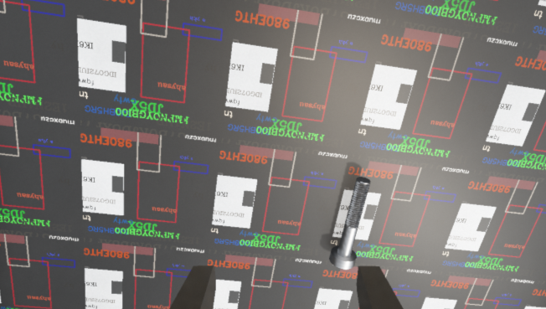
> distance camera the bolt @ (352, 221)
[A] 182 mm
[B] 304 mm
A
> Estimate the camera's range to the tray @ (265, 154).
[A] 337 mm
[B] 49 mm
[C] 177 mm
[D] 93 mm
C
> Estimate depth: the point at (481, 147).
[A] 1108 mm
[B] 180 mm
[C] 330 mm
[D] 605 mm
B
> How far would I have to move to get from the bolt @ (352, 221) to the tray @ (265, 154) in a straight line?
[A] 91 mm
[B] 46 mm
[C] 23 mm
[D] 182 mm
B
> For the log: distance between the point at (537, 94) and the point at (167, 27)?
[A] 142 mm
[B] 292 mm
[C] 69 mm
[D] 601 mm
A
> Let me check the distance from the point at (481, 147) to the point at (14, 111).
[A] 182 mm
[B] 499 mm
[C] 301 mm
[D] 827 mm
A
